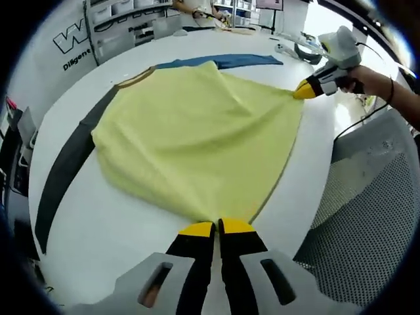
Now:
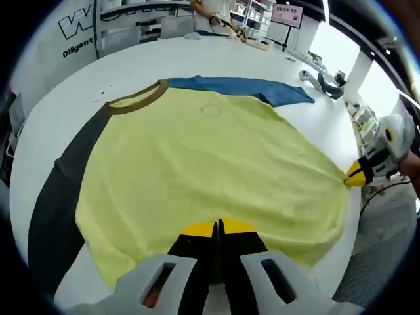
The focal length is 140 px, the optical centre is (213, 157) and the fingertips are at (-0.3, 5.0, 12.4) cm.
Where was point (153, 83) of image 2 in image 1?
[146, 69]
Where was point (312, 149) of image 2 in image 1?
[261, 86]
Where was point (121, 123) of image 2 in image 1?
[125, 91]
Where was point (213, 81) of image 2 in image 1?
[188, 60]
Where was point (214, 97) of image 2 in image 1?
[186, 68]
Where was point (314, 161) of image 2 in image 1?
[264, 92]
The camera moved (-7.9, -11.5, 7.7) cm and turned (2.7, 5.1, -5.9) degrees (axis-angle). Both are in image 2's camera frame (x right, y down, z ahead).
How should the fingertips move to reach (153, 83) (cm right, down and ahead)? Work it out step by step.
Same point in image 1: (146, 69)
Lens distortion: too large to triangulate
Depth ≈ 24.3 cm
Right of the camera ≈ -12.4 cm
Down from the camera ≈ -15.3 cm
From the fingertips = (right, down, depth) − fingertips = (-12.4, -15.3, 24.3) − (-0.3, 5.0, 12.4) = (-12.1, -20.3, 11.9) cm
If I closed now, would that point be between the fingertips? no
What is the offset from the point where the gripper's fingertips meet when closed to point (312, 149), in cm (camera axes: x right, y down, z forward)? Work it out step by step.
Same point in image 1: (261, 86)
Lens distortion: too large to triangulate
Depth ≈ 19.8 cm
Right of the camera ≈ 17.3 cm
Down from the camera ≈ -1.2 cm
From the fingertips = (right, down, depth) − fingertips = (17.3, -1.2, 19.8) − (-0.3, 5.0, 12.4) = (17.6, -6.2, 7.4) cm
If I closed now, would that point be between the fingertips? no
